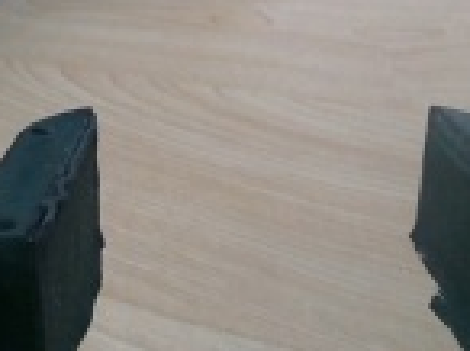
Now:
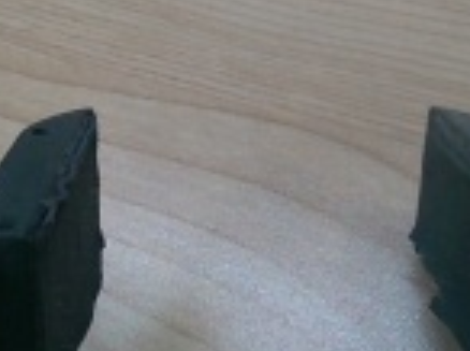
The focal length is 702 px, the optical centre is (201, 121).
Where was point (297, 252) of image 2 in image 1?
out of view
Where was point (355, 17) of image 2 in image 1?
[419, 285]
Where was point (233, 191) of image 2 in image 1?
out of view
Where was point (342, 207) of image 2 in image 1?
out of view
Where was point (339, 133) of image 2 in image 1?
out of view
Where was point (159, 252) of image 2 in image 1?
out of view
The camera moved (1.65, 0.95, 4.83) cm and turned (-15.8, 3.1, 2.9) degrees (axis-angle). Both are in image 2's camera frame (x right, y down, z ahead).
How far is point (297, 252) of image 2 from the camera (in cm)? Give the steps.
In image 1: out of view, so can't triangulate
Depth ≈ 11.8 cm
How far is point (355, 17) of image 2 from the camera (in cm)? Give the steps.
In image 1: (419, 285)
Lens distortion: small
Corrected for the turn = (419, 285) rotated by (15.8, -3.1, -2.9) degrees = (376, 78)
Parallax in y = 78 − 17 = 61 px
Pixels from centre = 78 − 121 = -43 px
Depth = (focal length × move down − pixels from centre × move ahead) / parallax = (702 × 0.95 − (-43) × 4.83) / 61 = (666.9 − (-207.69)) / 61 = 874.59 / 61 = 14.3 cm
